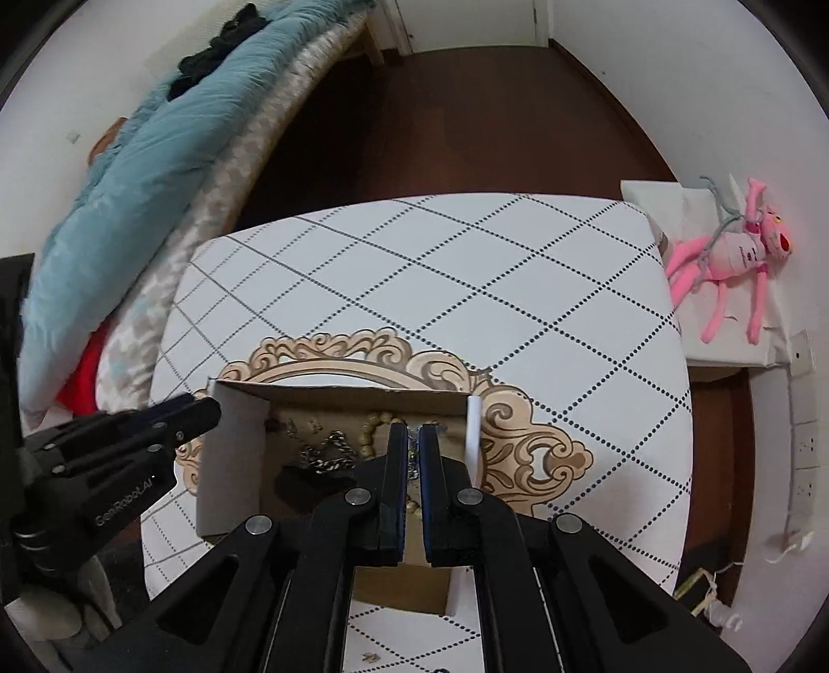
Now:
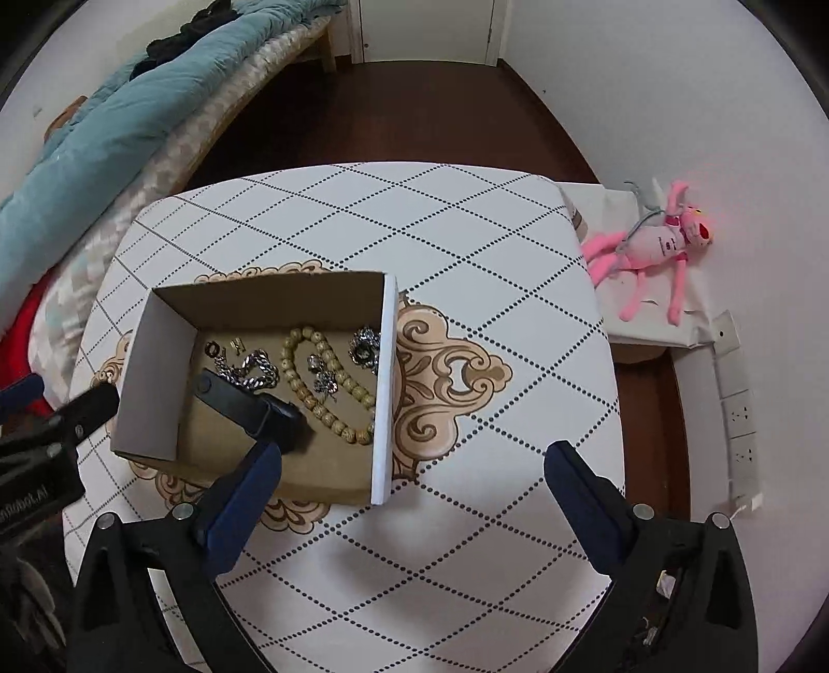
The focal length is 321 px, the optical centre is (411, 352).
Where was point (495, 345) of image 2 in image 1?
[579, 430]
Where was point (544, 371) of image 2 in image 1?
[625, 456]
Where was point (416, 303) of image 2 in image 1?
[500, 383]
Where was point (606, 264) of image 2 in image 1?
[689, 278]
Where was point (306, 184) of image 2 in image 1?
[370, 227]
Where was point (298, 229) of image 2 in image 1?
[367, 286]
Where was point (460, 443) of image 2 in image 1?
hidden
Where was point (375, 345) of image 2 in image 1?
[457, 437]
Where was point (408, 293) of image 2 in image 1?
[492, 371]
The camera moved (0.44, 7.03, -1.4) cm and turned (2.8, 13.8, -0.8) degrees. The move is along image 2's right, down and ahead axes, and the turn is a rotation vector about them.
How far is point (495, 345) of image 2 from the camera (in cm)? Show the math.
Match in image 1: (579, 430)
Lens distortion: too large to triangulate
Depth ≈ 22.8 cm
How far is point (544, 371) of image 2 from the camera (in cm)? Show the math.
Match in image 1: (625, 456)
Lens distortion: too large to triangulate
Depth ≈ 22.1 cm
